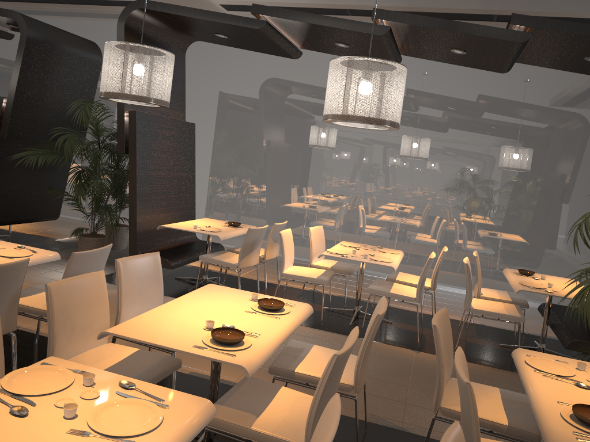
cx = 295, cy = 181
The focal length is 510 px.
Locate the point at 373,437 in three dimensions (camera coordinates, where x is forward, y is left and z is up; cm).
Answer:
(316, -48, -159)

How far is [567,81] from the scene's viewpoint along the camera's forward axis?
7122 mm

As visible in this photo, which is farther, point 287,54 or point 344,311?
point 287,54

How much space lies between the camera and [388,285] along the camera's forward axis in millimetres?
5299

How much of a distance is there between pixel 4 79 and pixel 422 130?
26.1 ft

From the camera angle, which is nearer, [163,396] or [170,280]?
[163,396]

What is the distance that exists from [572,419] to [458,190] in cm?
565

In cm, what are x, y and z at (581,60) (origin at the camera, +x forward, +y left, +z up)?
(514, -289, 122)

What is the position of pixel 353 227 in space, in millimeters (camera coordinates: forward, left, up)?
(7985, -917, -723)

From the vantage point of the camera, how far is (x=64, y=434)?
157 centimetres

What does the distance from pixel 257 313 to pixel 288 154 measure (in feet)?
17.8

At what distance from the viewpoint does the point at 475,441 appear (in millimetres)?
1985

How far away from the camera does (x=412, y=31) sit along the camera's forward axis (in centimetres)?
505

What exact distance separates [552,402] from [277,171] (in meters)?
6.34

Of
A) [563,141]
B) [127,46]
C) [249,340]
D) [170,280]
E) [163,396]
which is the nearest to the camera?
[163,396]

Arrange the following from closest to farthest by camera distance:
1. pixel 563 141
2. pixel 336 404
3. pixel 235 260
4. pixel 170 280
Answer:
1. pixel 336 404
2. pixel 235 260
3. pixel 170 280
4. pixel 563 141

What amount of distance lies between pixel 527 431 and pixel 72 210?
8.75 meters

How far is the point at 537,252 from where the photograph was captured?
7.24 m

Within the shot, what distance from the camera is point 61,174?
293 inches

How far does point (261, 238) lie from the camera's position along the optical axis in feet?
18.8

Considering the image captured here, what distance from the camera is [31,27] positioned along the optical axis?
242 inches

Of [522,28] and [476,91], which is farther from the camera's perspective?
[476,91]

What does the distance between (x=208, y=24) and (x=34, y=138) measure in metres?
2.86
